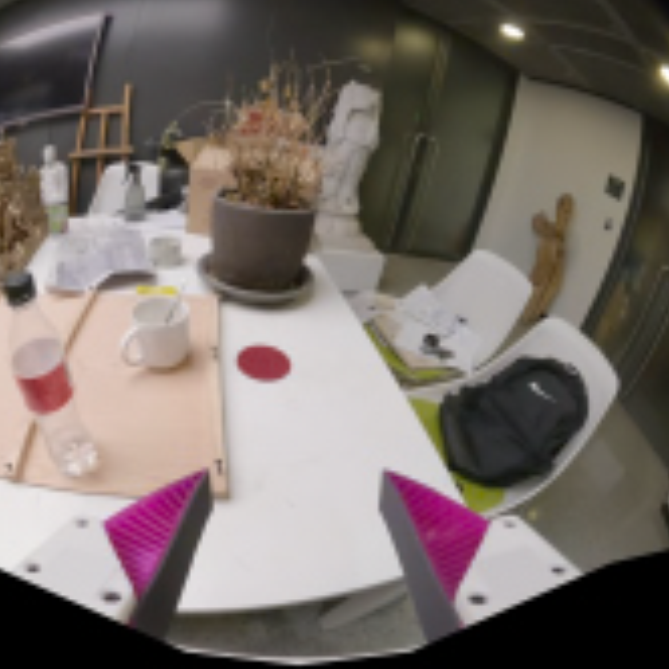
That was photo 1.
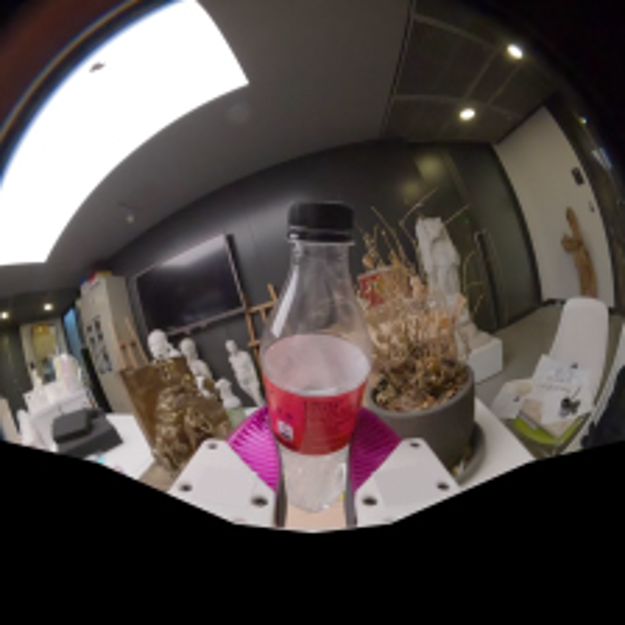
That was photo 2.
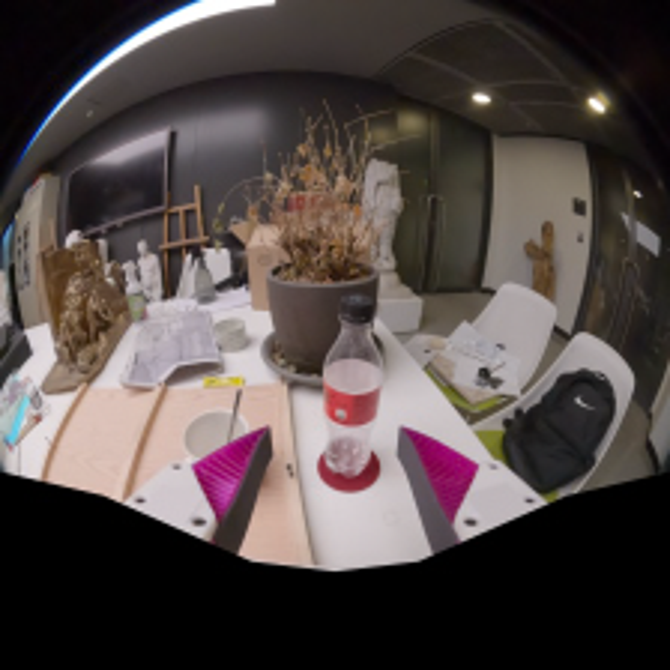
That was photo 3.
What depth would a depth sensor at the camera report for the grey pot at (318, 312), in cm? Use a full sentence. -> The estimated depth of the grey pot at (318, 312) from the camera is 43.9 centimeters.
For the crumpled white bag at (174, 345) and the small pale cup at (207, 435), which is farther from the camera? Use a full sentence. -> Of the pair the crumpled white bag at (174, 345) and the small pale cup at (207, 435), the one farther out is the crumpled white bag.
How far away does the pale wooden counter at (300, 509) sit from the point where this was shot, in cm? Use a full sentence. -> The camera is separated from the pale wooden counter at (300, 509) by 25.9 centimeters.
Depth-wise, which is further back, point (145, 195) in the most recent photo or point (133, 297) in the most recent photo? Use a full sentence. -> Comparing point (145, 195) in the most recent photo with point (133, 297) in the most recent photo, the object at greater depth is point (145, 195) in the most recent photo.
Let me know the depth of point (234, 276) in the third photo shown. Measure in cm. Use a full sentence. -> Point (234, 276) in the third photo shown sits 156.4 centimeters from the camera.
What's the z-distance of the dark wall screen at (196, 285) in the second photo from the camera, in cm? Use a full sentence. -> The camera is separated from the dark wall screen at (196, 285) in the second photo by 251.8 centimeters.
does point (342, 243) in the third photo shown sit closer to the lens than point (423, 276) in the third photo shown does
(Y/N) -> Y
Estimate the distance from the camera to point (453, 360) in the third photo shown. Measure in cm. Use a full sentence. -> Relative to the camera, point (453, 360) in the third photo shown sits at a depth of 106.0 centimeters.
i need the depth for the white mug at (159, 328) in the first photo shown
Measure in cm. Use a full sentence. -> The z-distance from the camera to the white mug at (159, 328) in the first photo shown is 44.2 centimeters.
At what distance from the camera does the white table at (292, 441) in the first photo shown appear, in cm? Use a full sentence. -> Measured from the camera, the white table at (292, 441) in the first photo shown is 45.5 centimeters away.
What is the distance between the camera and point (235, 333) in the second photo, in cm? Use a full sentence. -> In camera coordinates, point (235, 333) in the second photo has a depth of 259.4 centimeters.
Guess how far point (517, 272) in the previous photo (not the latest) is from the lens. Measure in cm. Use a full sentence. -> Point (517, 272) in the previous photo (not the latest) is at a depth of 242.1 centimeters.
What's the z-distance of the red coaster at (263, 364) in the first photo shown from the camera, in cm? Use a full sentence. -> The distance between the camera and the red coaster at (263, 364) in the first photo shown comes out to 57.2 centimeters.
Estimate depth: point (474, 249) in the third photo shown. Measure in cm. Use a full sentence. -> The estimated depth of point (474, 249) in the third photo shown from the camera is 322.7 centimeters.
